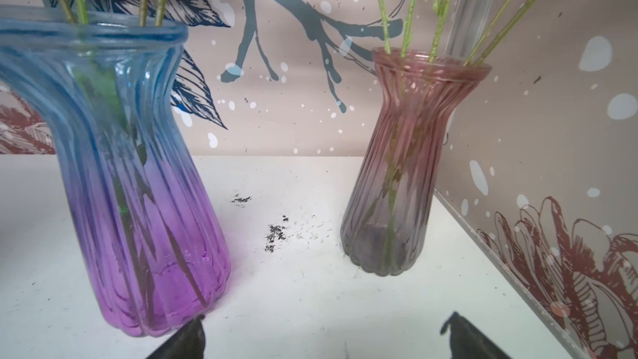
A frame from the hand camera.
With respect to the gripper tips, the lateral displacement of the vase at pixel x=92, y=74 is 11 cm to the left.
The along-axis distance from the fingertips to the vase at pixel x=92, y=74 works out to 6 cm.
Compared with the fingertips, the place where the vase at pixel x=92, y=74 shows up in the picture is higher.
